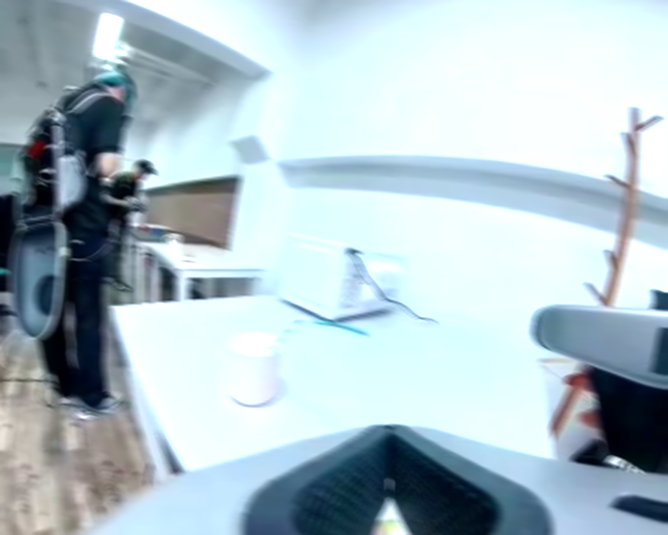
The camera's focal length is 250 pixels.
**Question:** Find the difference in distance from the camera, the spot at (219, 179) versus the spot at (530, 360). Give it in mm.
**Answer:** 1908 mm

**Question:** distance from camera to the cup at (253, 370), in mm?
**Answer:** 343 mm

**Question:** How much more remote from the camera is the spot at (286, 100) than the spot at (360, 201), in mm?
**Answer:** 262 mm

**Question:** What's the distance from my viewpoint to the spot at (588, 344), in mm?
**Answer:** 79 mm

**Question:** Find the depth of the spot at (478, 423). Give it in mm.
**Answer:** 350 mm

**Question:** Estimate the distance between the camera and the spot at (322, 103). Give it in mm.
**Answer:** 1561 mm

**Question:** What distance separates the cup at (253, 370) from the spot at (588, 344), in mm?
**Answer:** 372 mm

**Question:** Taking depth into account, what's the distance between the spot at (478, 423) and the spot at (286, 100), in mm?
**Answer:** 2134 mm

